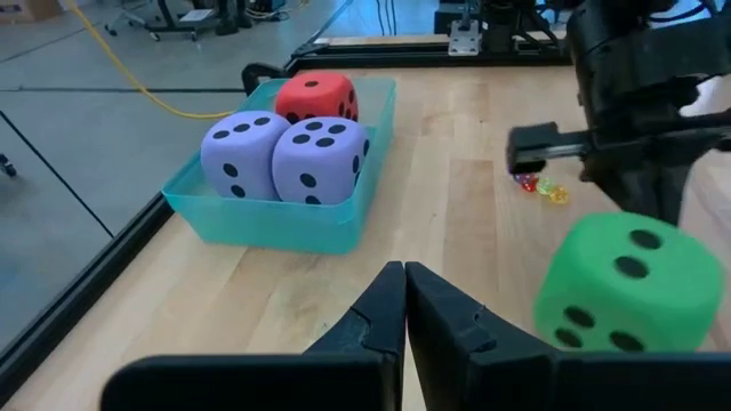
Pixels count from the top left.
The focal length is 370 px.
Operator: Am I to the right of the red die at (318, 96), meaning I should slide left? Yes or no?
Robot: yes
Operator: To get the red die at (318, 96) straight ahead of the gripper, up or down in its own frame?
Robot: up
